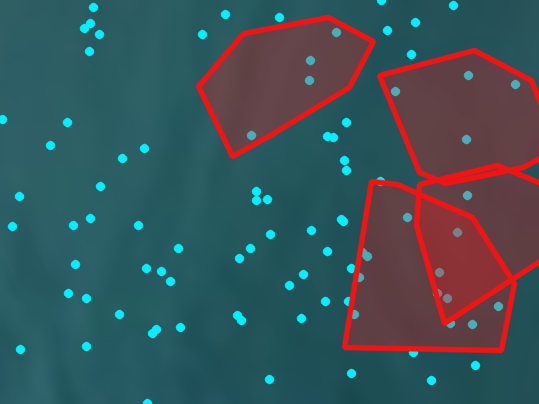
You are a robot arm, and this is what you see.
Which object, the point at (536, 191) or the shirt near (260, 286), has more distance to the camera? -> shirt near (260, 286)
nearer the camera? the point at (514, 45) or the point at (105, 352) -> point at (514, 45)
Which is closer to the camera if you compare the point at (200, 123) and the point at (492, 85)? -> point at (492, 85)
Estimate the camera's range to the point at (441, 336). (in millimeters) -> 315
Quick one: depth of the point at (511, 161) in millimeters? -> 313
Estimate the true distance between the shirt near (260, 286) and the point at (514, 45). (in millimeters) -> 101
